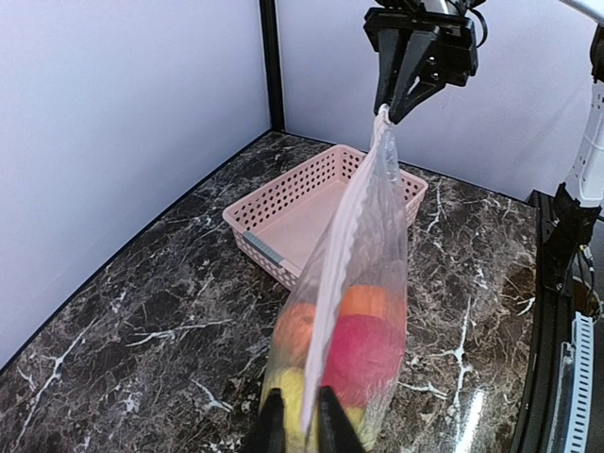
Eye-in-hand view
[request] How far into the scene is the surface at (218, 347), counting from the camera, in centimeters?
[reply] 41.9 cm.
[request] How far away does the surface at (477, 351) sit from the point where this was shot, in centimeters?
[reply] 38.0 cm.
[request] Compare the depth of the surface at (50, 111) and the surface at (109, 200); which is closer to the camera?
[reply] The surface at (50, 111).
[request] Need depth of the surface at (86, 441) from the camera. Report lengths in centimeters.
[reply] 30.6 cm.
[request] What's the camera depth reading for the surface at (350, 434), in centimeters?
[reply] 6.4 cm.
